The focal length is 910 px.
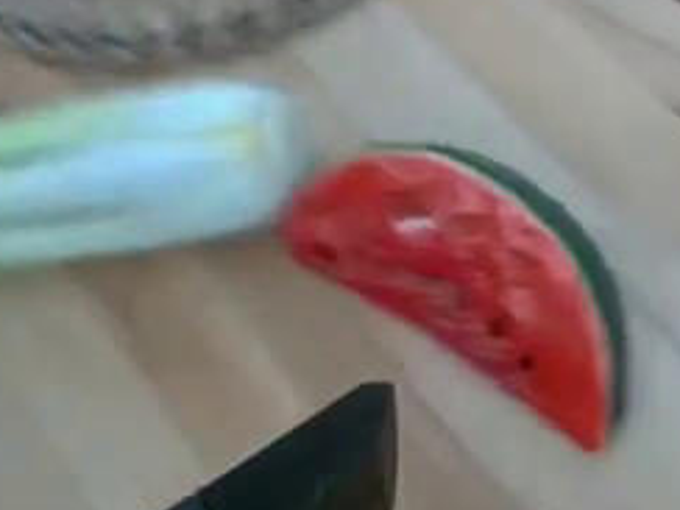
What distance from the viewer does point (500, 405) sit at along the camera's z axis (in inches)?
12.44

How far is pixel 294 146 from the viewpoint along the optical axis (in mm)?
345

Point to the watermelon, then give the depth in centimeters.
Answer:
(469, 291), 30.6 centimeters

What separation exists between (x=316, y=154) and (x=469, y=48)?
0.075 meters

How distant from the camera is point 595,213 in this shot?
12.75 inches

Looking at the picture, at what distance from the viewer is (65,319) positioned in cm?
39.7

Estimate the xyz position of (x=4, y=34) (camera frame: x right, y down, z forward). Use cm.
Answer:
(-15.2, -10.2, 45.4)

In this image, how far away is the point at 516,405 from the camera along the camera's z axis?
31.4cm

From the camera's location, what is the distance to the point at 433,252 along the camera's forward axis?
312mm

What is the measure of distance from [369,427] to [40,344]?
1.083 ft

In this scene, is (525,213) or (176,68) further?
(176,68)

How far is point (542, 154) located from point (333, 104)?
9.2 centimetres

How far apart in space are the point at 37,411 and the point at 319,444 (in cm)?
32.5

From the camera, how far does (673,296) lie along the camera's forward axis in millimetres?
304

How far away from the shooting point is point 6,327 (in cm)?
40.7

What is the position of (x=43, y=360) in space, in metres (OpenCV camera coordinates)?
(-0.117, 0.043, 0.395)

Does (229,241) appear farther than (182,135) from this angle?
Yes
